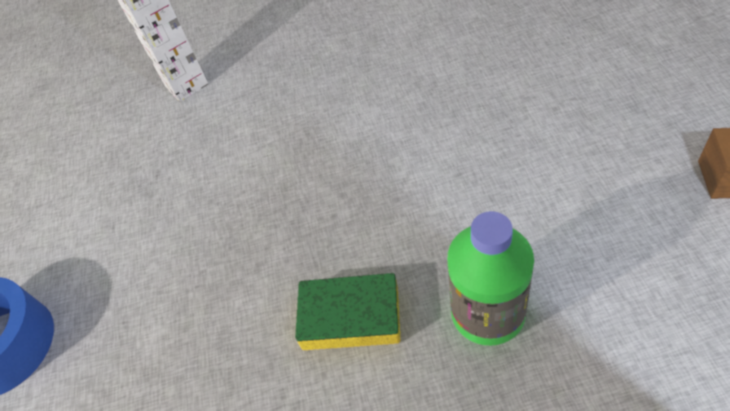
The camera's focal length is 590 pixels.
the bottle located at [490, 280] to the spot at pixel [416, 375] straight line ... 12.6 centimeters
straight-line distance the sponge located at [348, 311] to the spot at pixel [109, 397] ... 23.5 centimeters
range to the sponge located at [348, 311] ... 53.0 centimeters
the bottle located at [490, 280] camera distance ... 44.2 centimeters
the spot at pixel [474, 257] camera distance ... 44.3 centimeters
viewer distance to the spot at pixel [270, 179] ... 67.3 centimeters
closest between the spot at pixel [172, 26] and the spot at pixel [398, 326] ... the spot at pixel [398, 326]
the spot at pixel [109, 397] distance to camera ... 54.3 centimeters
